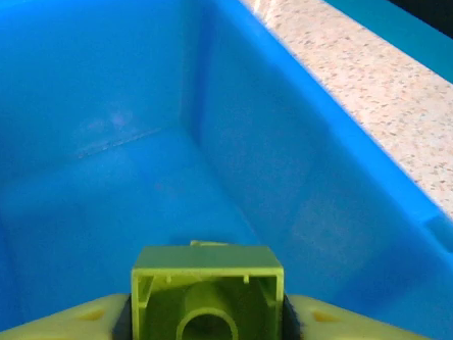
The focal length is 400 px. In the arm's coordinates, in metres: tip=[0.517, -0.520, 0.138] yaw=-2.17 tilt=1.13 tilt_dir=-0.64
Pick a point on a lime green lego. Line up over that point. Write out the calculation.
Lime green lego: at (207, 278)
Spot straight below the gripper: (207, 315)
Error right in the image ≈ 0.000 m
Error up in the image ≈ 0.007 m
Image right, in the arm's axes = (cos(yaw), sin(yaw)) = (cos(-2.17), sin(-2.17)) = (-0.564, -0.826)
Image up, in the arm's axes = (-sin(yaw), cos(yaw)) = (0.826, -0.564)
Move = error right * image right + error up * image up = 0.000 * (-0.564, -0.826) + 0.007 * (0.826, -0.564) = (0.006, -0.004) m
New position = tip + move = (0.517, -0.520) + (0.006, -0.004) = (0.523, -0.524) m
Length of the move = sqrt(0.006^2 + (-0.004)^2) = 0.007 m
Lined up before the move (within 0.02 m)? 0.007 < 0.02, so yes
